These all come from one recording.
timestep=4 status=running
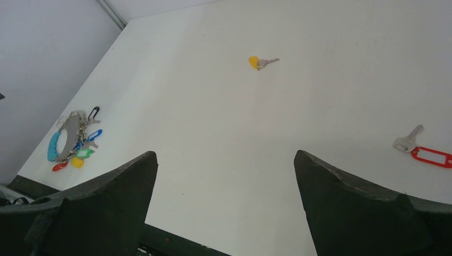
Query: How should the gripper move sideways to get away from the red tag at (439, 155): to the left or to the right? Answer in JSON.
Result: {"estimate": "left"}
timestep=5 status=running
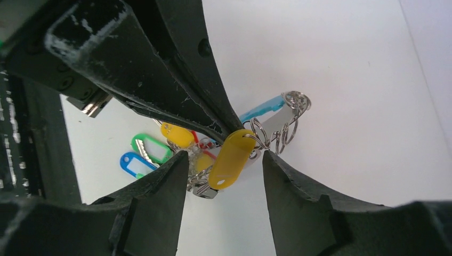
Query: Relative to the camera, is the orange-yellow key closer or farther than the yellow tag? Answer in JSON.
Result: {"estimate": "closer"}
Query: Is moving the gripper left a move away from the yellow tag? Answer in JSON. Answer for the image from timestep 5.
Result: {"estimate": false}
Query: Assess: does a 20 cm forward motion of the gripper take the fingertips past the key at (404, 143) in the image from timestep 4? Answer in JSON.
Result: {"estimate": true}
